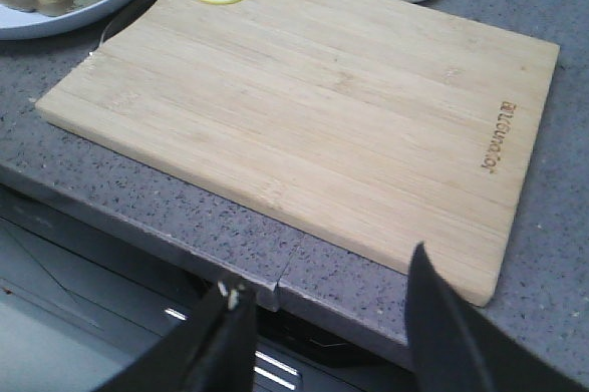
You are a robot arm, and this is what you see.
Looking at this photo directly, which side of the picture is the plate at (18, 24) on, right or left?
Left.
Compared with the right side of the image, does the left side show more or less of the plate at (18, 24)?
More.
